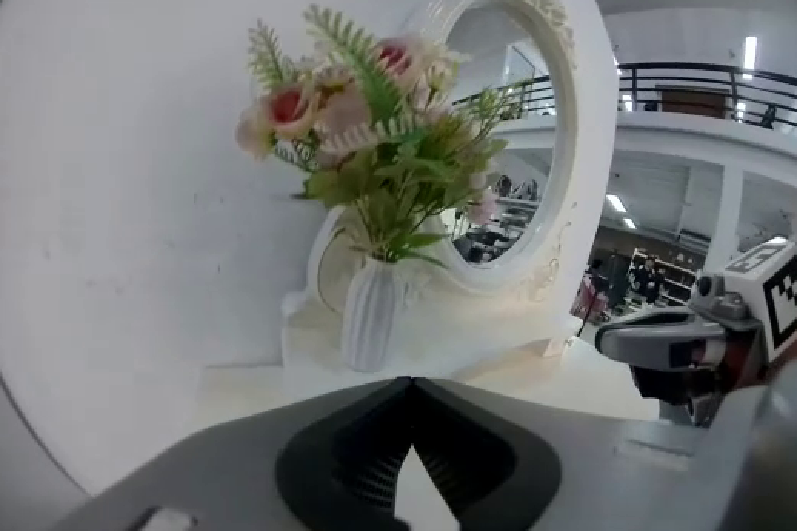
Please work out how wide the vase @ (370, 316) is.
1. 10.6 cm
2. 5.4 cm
2.
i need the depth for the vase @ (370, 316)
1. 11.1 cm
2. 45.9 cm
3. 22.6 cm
3.
